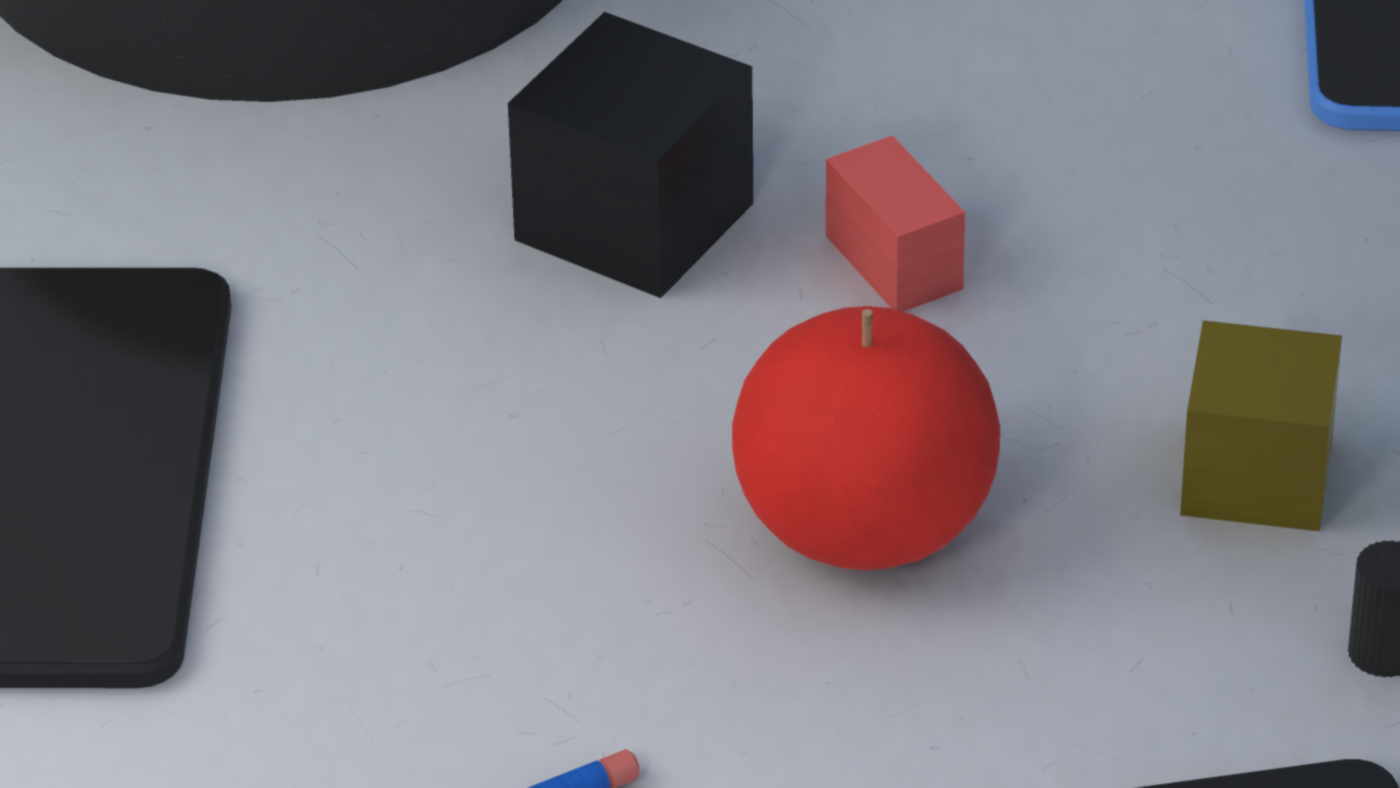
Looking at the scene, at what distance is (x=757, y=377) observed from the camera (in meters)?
1.24

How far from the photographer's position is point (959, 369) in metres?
1.24

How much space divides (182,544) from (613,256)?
6.07 inches

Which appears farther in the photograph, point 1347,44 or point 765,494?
point 1347,44

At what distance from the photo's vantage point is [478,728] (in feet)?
4.00

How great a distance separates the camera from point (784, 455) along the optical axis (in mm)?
1227

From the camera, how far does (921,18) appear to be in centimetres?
143.4

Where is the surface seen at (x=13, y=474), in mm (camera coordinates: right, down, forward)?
(-175, 21, 1280)

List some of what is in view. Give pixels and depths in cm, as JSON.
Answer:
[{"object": "block", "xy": [1260, 425], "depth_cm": 125.0}]

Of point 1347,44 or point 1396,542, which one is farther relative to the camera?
point 1347,44

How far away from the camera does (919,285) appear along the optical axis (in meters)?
1.33

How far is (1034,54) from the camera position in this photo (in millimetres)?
1420

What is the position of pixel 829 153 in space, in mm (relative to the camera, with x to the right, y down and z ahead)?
(36, -66, 1388)

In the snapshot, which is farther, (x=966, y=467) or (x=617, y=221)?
(x=617, y=221)

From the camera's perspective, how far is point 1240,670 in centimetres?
123.2

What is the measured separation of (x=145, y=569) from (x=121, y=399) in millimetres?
66

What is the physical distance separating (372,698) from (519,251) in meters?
0.17

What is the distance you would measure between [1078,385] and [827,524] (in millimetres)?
114
